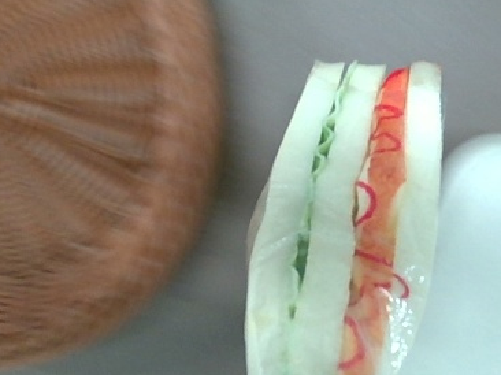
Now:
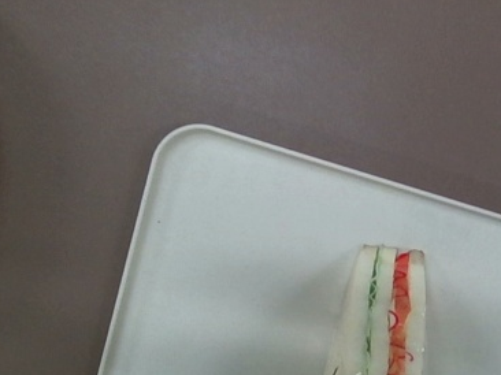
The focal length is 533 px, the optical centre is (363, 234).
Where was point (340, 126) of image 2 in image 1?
out of view
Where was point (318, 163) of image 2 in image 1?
out of view
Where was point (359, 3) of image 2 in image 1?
out of view
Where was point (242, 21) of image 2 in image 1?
out of view
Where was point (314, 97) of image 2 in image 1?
out of view
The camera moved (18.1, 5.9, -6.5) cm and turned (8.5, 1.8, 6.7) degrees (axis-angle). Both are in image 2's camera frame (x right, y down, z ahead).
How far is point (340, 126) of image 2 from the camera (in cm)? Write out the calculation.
Match in image 1: out of view, so can't triangulate
Estimated depth: about 38.3 cm
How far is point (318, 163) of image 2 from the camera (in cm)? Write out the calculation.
Match in image 1: out of view, so can't triangulate
Estimated depth: about 38.3 cm
